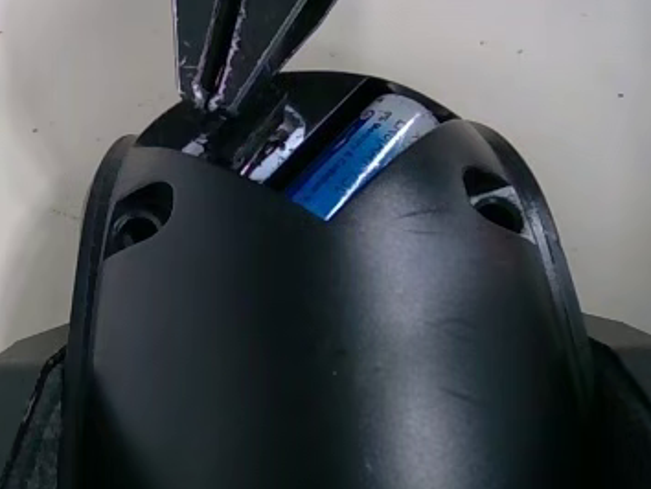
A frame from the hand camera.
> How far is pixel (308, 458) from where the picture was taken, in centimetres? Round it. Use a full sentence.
The depth of pixel (308, 458) is 7 centimetres.
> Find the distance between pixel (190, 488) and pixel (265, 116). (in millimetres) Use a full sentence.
Pixel (190, 488) and pixel (265, 116) are 49 millimetres apart.
